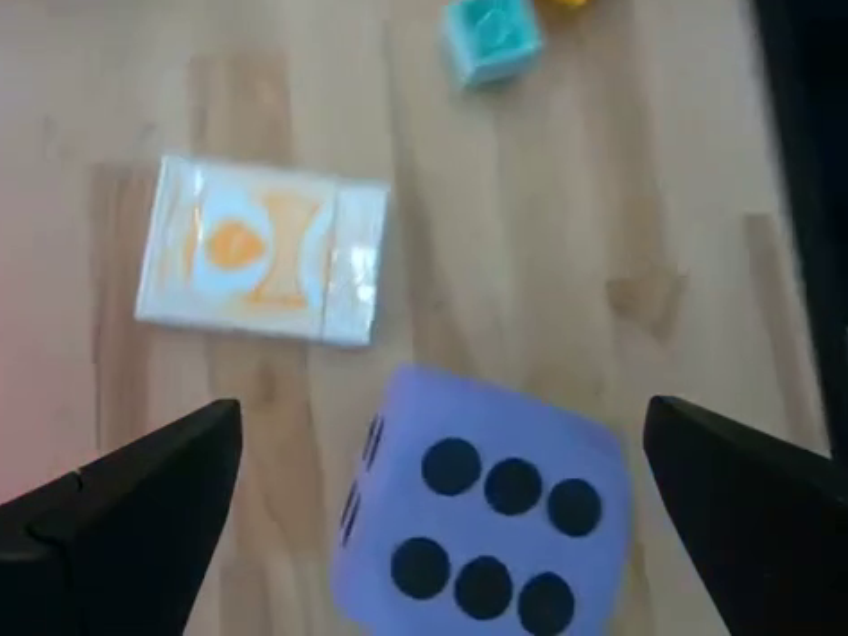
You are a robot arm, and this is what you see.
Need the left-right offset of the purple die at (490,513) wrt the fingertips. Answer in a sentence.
The off-center distance of the purple die at (490,513) from the gripper centerline is 1.6cm to the right.
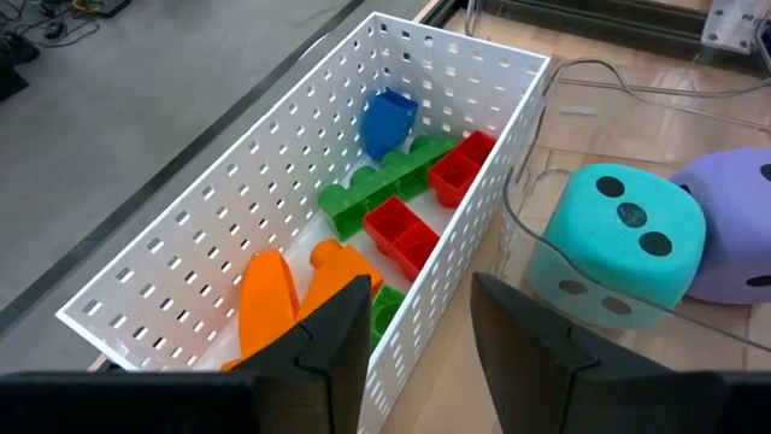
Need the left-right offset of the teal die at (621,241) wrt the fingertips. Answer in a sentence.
The off-center distance of the teal die at (621,241) from the gripper centerline is 12.3cm to the right.
